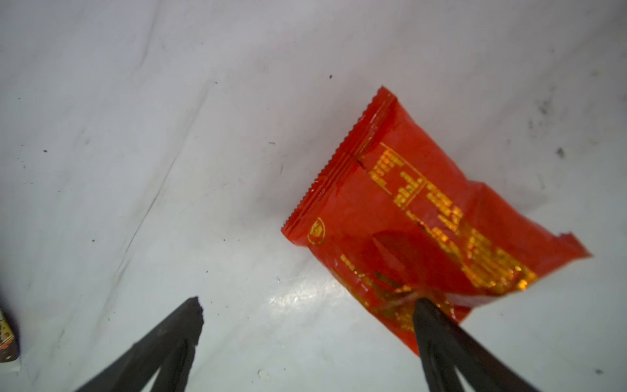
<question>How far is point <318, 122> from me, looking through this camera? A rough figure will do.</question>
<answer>Around 0.12 metres.</answer>
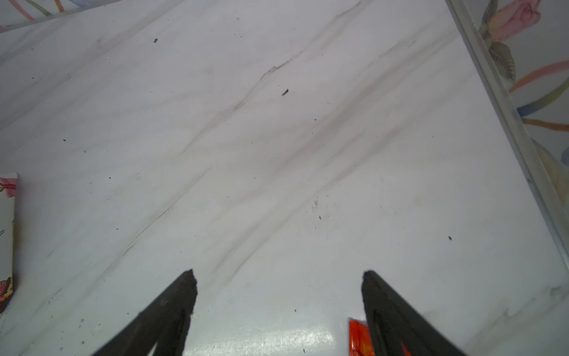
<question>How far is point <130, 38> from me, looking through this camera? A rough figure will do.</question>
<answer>Around 0.36 metres.</answer>
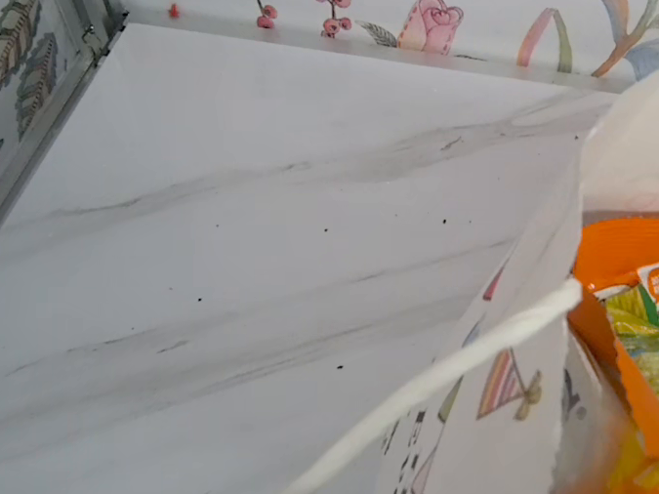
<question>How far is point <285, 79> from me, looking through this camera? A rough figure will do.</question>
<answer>Around 0.55 metres.</answer>
